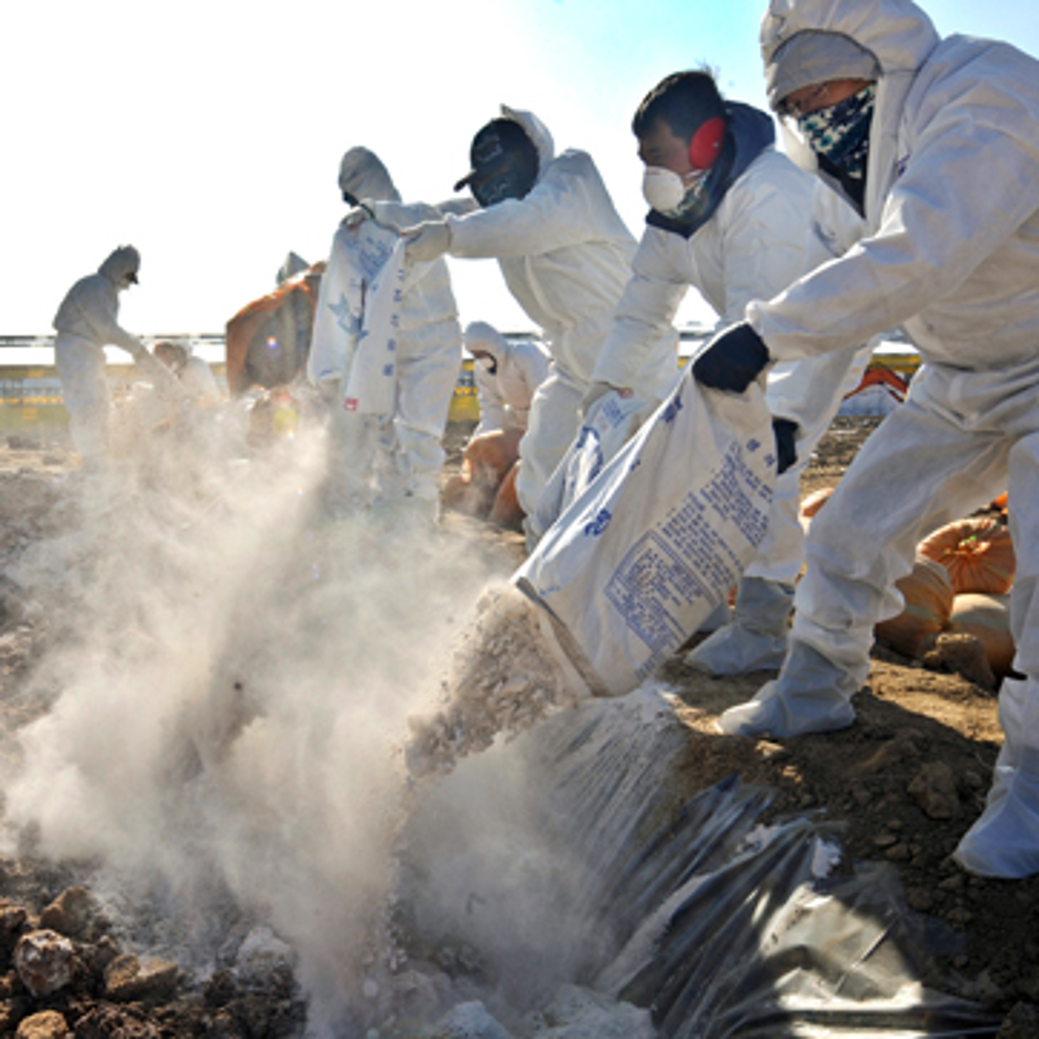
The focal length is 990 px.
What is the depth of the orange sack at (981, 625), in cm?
386.5
